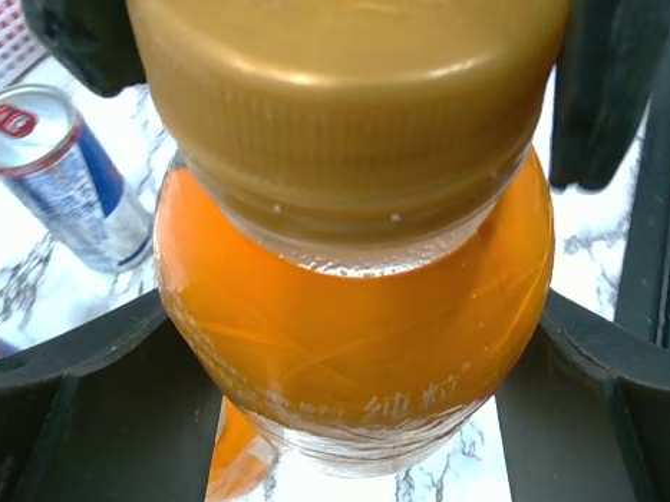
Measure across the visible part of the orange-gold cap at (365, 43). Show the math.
True size ≈ 3.5 cm
Edge pixels: (138, 43), (560, 43)
Apparent size = 560 - 138 = 422 px
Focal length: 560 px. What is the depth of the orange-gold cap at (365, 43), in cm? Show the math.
Depth = focal length · true size / apparent size = 560 · 3.5 / 422 = 4.6 cm
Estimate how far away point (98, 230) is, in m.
0.326
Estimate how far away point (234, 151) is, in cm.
4.8
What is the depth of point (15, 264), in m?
0.376
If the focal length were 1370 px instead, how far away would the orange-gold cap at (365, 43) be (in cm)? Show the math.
Depth = focal length · true size / apparent size = 1370 · 3.5 / 422 = 11.4 cm
